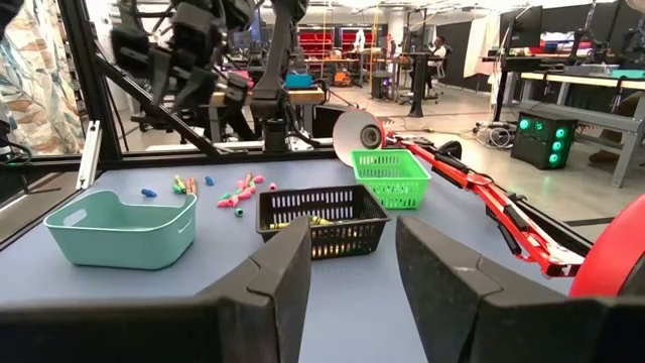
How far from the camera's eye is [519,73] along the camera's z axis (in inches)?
132.46

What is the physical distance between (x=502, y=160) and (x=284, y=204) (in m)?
3.477

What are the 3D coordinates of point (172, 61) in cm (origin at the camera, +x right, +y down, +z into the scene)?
(-19.6, -16.1, 43.0)

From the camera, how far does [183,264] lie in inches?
15.28

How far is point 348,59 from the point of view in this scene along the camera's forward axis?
4.318 meters

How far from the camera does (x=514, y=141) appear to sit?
3318 mm

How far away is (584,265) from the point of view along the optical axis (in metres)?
0.225

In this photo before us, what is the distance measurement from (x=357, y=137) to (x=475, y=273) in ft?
2.247

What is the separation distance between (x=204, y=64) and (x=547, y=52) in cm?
406.1

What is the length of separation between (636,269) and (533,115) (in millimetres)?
3455

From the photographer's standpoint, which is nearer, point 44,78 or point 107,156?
point 107,156

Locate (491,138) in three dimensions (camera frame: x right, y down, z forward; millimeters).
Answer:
(1890, -492, 3614)

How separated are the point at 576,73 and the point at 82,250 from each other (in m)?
3.803

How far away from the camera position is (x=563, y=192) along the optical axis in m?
2.602

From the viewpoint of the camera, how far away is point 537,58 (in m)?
3.261

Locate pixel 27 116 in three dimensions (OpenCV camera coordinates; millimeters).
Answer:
(-2454, -556, 2712)

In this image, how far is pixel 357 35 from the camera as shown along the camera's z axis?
13.976 ft

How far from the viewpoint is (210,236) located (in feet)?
1.475

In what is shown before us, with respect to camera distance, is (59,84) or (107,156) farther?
(59,84)

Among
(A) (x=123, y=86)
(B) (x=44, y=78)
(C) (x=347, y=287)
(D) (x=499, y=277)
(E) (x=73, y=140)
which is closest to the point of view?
(D) (x=499, y=277)

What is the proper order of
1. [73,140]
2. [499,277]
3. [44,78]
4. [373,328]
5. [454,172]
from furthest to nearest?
[73,140], [44,78], [454,172], [373,328], [499,277]

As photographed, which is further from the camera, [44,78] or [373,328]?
[44,78]

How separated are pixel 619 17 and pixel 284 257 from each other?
4.549 metres
